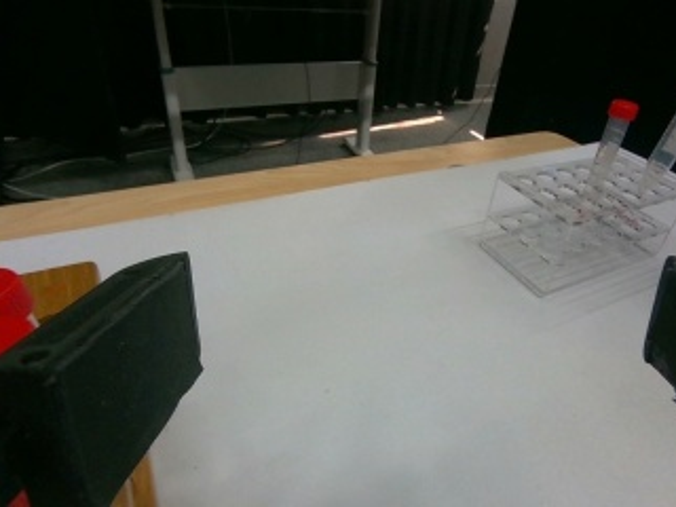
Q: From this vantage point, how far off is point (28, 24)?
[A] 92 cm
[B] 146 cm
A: B
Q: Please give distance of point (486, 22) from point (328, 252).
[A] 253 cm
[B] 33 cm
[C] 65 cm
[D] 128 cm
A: A
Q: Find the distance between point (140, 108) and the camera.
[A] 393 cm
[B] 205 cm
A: B
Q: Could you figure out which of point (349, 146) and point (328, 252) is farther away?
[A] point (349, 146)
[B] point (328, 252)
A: A
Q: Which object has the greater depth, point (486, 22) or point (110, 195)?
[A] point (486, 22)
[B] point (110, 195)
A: A
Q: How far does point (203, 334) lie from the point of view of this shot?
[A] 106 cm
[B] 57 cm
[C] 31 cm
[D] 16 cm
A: C
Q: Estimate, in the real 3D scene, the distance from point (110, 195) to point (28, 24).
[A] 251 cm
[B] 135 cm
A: B
